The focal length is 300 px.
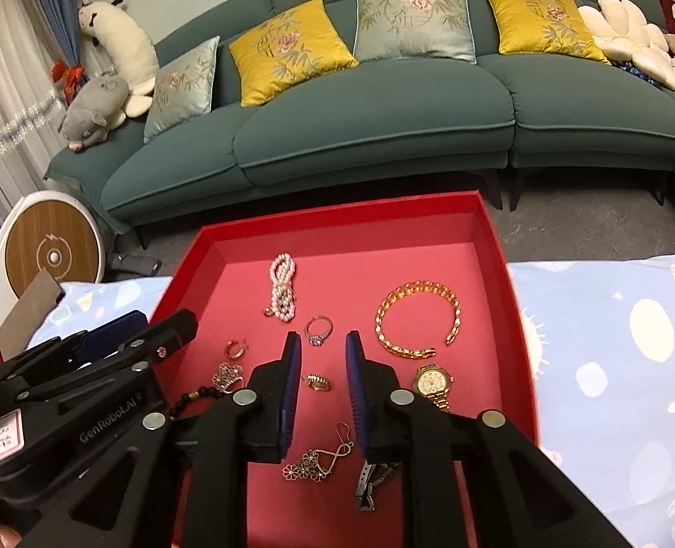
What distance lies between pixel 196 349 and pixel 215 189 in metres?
0.683

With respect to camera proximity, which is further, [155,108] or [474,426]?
[155,108]

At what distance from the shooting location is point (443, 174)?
3.120 ft

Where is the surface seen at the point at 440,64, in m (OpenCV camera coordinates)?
(0.294, -0.569, 0.649)

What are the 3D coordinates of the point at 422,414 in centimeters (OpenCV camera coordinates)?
(2.3, 3.8, 7.3)

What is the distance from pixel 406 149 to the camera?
2.027 feet

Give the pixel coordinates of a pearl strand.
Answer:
[282,292]

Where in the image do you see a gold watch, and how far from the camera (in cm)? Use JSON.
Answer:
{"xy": [433, 384], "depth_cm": 15.6}

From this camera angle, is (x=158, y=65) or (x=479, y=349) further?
(x=158, y=65)

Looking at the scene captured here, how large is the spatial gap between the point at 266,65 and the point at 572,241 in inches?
43.25

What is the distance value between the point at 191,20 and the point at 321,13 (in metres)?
0.729

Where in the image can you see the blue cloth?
[624, 359]

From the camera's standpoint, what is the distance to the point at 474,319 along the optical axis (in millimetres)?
183

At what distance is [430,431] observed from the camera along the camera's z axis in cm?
6.6

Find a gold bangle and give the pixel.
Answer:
(419, 318)

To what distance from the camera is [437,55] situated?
0.727 metres

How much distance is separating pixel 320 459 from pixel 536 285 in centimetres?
18.3

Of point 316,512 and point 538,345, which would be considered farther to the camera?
point 538,345

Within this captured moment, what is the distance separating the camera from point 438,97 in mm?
557

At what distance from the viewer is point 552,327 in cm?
15.9

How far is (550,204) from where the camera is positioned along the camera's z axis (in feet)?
2.401

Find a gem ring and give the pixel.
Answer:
(318, 329)

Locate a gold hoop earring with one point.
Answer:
(237, 349)
